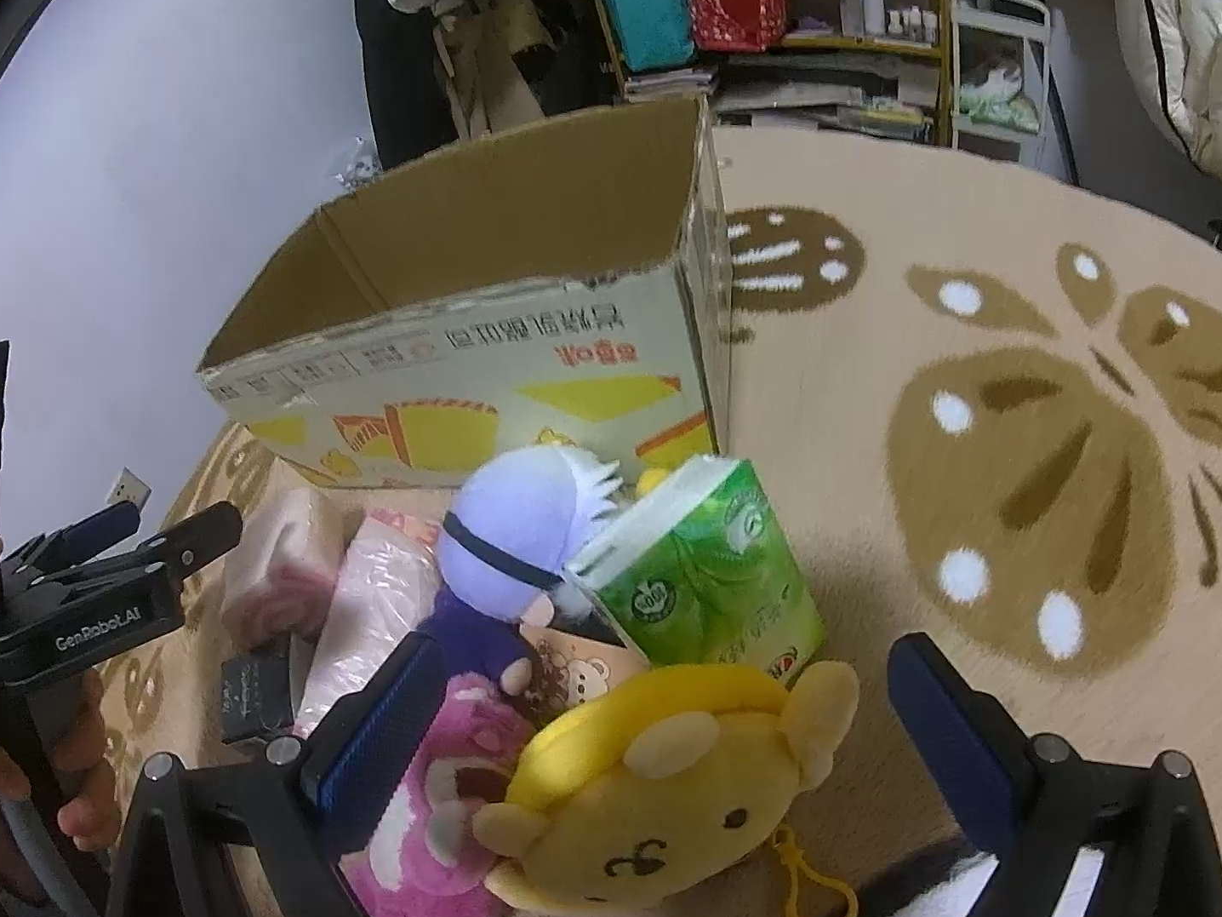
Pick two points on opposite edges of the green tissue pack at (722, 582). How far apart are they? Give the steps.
True size ~ 5.1 cm
Edges: (642, 653), (782, 530)
Size in the image = sqrt((782 - 642)**2 + (653 - 530)**2) = 186 px
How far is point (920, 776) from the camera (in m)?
0.142
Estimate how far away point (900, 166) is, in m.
0.349
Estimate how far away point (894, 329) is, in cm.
24.2
